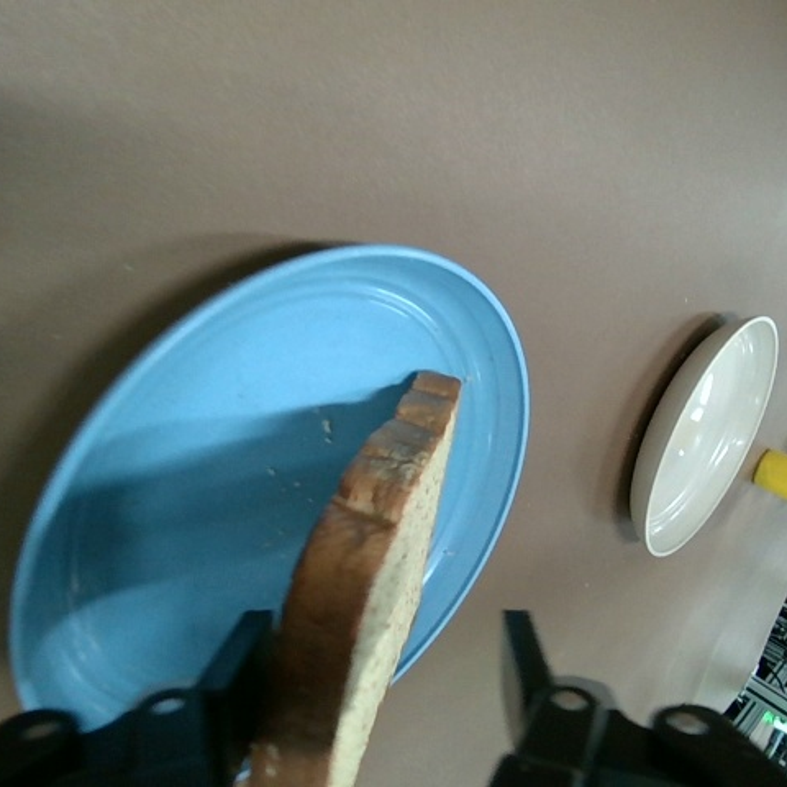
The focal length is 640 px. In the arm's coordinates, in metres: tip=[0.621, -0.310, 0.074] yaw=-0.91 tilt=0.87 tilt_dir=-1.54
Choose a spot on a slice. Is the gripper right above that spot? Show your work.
Slice: pixel (374, 541)
Where the gripper would land: (372, 625)
Error right in the image: about -0.001 m
Error up in the image: about 0.035 m
Image right, in the arm's axes = (cos(yaw), sin(yaw)) = (cos(-0.91), sin(-0.91)) = (0.614, -0.790)
Image up, in the arm's axes = (-sin(yaw), cos(yaw)) = (0.790, 0.614)
Move = error right * image right + error up * image up = -0.001 * (0.614, -0.790) + 0.035 * (0.790, 0.614) = (0.027, 0.022) m
New position = tip + move = (0.621, -0.310) + (0.027, 0.022) = (0.648, -0.288) m
Distance to move = sqrt(0.027^2 + 0.022^2) = 0.035 m
Lined up (within 0.02 m)? 0.035 >= 0.02, so no
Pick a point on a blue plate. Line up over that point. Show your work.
Blue plate: pixel (194, 491)
Where the gripper would land: (372, 625)
Error right in the image: about -0.014 m
Error up in the image: about 0.013 m
Image right, in the arm's axes = (cos(yaw), sin(yaw)) = (cos(-0.91), sin(-0.91)) = (0.614, -0.790)
Image up, in the arm's axes = (-sin(yaw), cos(yaw)) = (0.790, 0.614)
Move = error right * image right + error up * image up = -0.014 * (0.614, -0.790) + 0.013 * (0.790, 0.614) = (0.002, 0.019) m
New position = tip + move = (0.621, -0.310) + (0.002, 0.019) = (0.623, -0.291) m
Distance to move = sqrt(0.002^2 + 0.019^2) = 0.019 m
Lined up before moving (within 0.02 m)? 0.019 < 0.02, so yes
